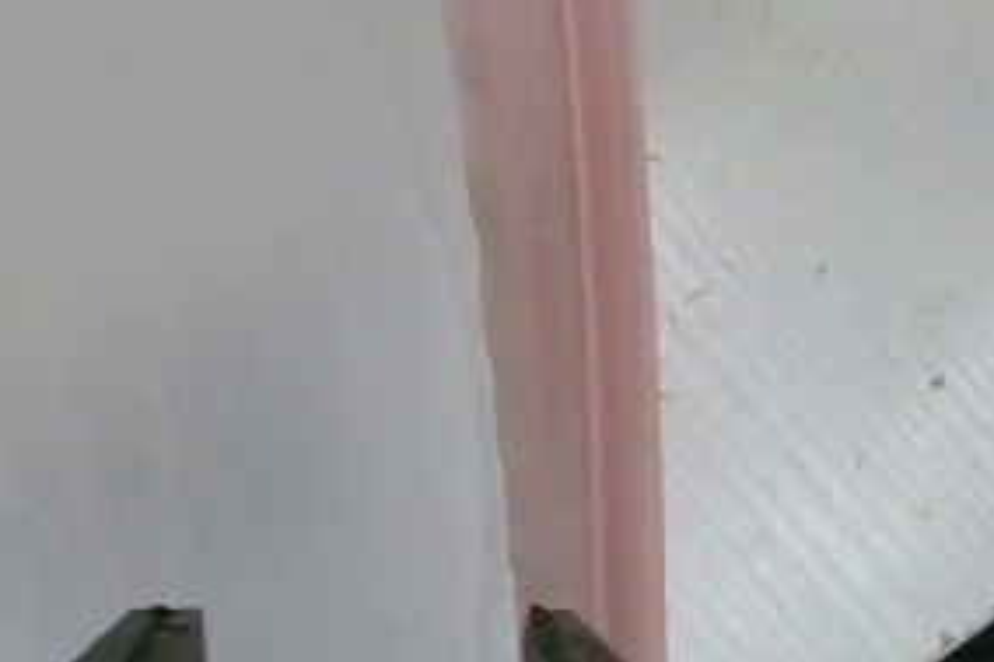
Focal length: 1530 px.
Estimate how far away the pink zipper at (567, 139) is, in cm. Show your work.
Physical size ~ 3.0 cm
Endpoints: (466, 153), (643, 130)
Apparent size = sqrt((643 - 466)**2 + (153 - 130)**2) = 178 px
Distance from the camera = focal length * physical size / apparent size = 1530 * 3.0 / 178 = 25.8 cm
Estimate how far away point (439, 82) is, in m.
0.259
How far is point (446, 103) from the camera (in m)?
0.259
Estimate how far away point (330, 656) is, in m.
0.270
